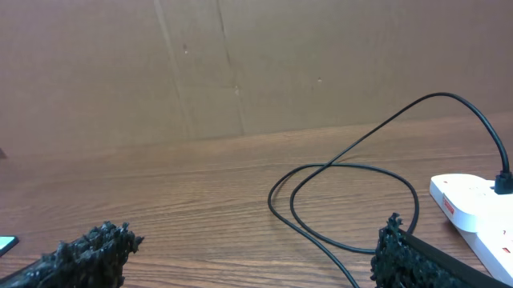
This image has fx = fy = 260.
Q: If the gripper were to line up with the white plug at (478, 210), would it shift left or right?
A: right
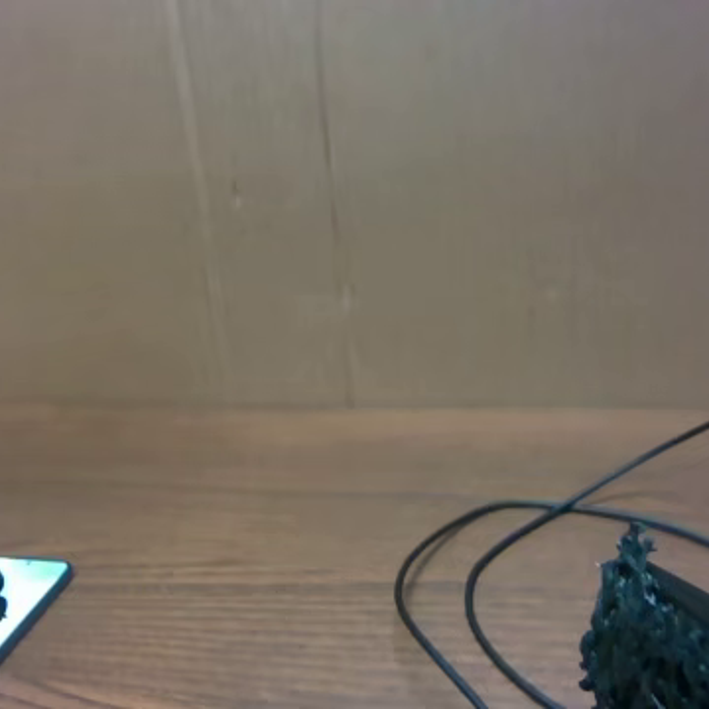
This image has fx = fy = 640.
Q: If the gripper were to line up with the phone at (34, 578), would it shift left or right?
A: left
